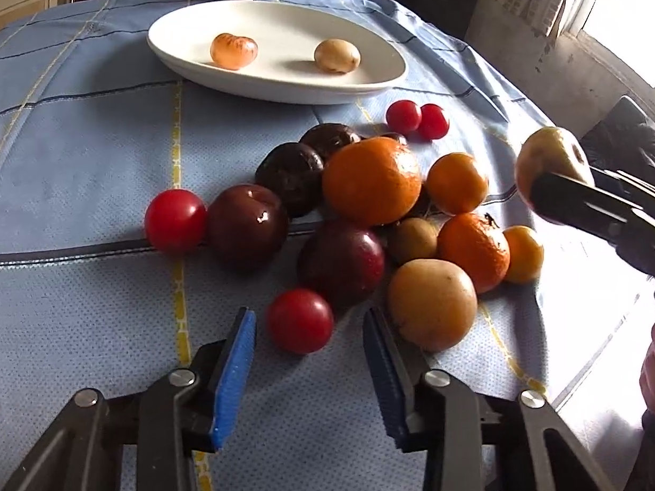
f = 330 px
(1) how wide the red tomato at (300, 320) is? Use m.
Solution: 0.03
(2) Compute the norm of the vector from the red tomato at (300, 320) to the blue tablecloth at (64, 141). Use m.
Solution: 0.21
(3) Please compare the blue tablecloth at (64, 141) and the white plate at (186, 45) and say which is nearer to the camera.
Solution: blue tablecloth
